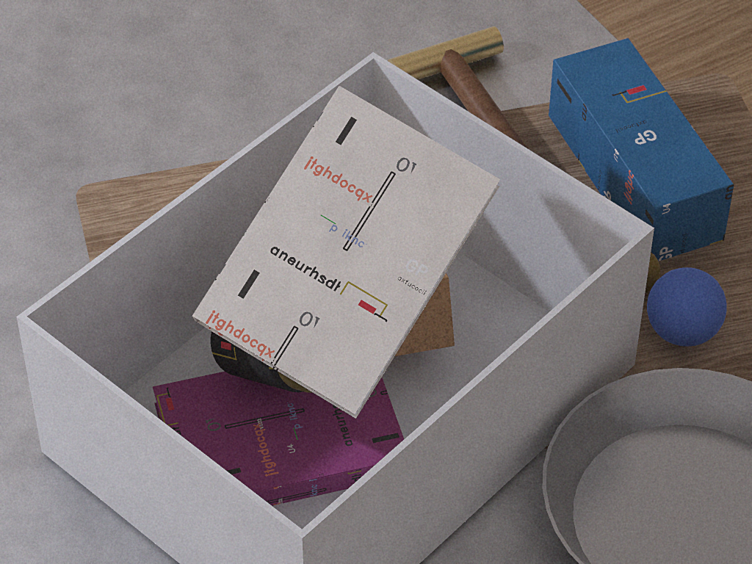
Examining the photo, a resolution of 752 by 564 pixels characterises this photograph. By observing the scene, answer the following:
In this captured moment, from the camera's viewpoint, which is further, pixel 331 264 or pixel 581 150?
pixel 581 150

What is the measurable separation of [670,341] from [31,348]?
1.764 ft

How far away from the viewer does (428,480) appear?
5.400 feet

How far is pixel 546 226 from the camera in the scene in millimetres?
1817

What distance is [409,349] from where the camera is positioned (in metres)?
1.804

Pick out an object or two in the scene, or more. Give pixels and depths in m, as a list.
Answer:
- box (640,147): 1.920 m
- book (346,251): 1.693 m

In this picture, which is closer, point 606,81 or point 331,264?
point 331,264

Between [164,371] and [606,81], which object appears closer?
[164,371]

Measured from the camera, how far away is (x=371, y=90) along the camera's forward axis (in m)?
1.879

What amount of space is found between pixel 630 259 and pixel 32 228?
0.560m

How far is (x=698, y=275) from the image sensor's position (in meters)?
1.832

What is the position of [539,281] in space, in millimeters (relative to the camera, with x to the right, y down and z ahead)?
(139, 0, 1871)

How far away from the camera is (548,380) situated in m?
1.722

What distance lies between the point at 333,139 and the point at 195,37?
1.490 feet

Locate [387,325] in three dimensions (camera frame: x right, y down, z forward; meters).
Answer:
(0.009, 0.033, 1.680)

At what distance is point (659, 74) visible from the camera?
3.422 meters

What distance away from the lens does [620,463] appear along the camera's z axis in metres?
1.782

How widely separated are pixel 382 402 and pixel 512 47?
0.475 metres
